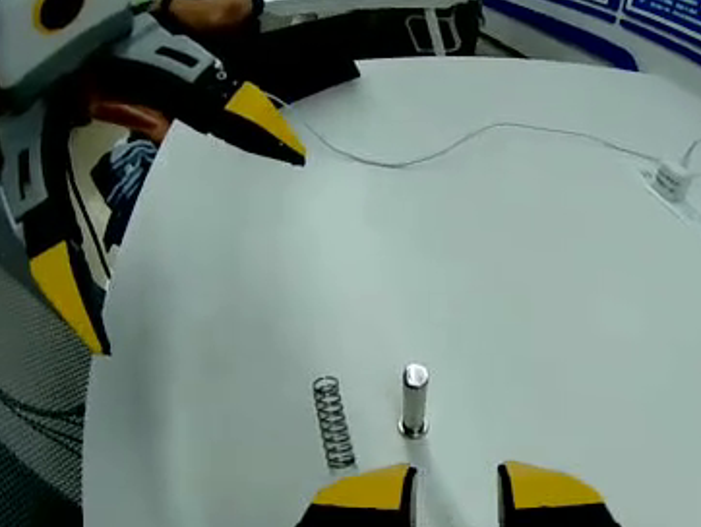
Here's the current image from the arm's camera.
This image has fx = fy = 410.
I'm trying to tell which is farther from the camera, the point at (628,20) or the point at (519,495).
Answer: the point at (628,20)
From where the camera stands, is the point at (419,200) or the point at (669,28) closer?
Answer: the point at (419,200)
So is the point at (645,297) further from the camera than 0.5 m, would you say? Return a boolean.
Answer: false
